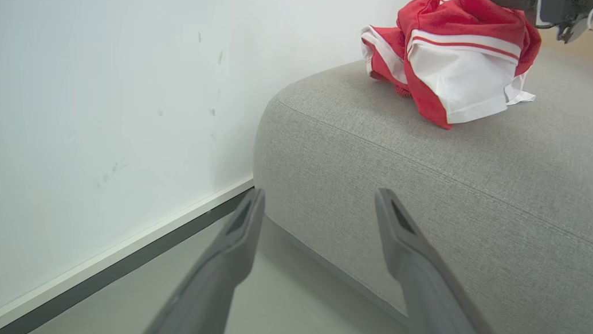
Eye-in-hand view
Q1. Along the viewing direction, how far away is the dark baseboard at (100,279) in millimeters? Answer in JSON.
A1. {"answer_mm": 486}

Q2. Along the viewing direction, how far away is the seat at (466,186) in millimeters? Answer in JSON.
A2. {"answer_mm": 283}

Q3. Along the viewing direction, how far away is the white wall at (94,84) in millimeters? Answer in JSON.
A3. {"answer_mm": 390}

Q4. Along the viewing direction, how far away is point (71,181) in millimeters? Answer in JSON.
A4. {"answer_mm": 409}

Q5. Along the viewing direction, how far away is point (116,236) in millimeters? Answer in JSON.
A5. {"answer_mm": 487}

